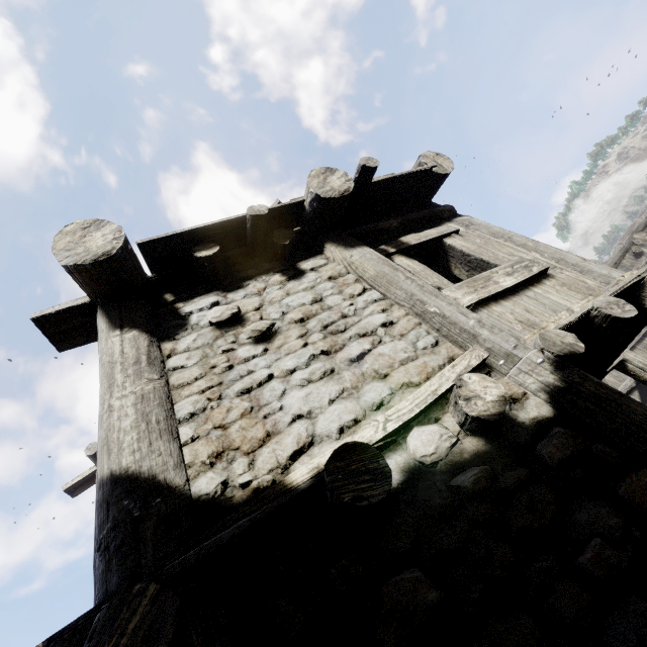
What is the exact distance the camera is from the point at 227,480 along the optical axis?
1.85m

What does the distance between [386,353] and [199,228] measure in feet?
7.86

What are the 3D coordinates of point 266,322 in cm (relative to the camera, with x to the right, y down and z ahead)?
(-51, 0, 290)

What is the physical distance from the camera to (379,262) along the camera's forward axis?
11.6 feet

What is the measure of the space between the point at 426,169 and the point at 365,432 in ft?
14.0

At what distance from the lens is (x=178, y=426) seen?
2.17 meters

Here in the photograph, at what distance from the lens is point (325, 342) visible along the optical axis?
2.81m

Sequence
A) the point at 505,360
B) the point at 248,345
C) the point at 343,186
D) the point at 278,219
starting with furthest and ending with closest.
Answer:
the point at 278,219 > the point at 343,186 > the point at 248,345 > the point at 505,360

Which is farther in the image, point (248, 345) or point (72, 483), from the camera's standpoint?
point (72, 483)

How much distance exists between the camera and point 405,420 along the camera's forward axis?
2.02 m

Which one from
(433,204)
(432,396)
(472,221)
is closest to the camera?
(432,396)

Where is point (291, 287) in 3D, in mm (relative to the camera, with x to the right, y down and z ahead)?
(-348, -392, 3537)

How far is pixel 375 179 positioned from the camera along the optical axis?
174 inches

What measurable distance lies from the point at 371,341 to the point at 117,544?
2069 mm

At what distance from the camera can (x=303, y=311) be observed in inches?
125

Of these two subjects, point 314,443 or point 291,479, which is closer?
point 291,479

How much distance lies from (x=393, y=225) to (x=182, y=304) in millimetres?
3099

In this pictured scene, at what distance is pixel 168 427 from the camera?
210cm

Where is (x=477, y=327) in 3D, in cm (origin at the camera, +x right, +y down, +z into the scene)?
(126, 3, 264)

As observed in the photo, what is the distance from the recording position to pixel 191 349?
9.25 ft

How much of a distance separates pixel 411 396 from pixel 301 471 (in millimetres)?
875

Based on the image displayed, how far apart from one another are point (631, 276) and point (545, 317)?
3.73 feet

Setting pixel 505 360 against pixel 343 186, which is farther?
pixel 343 186
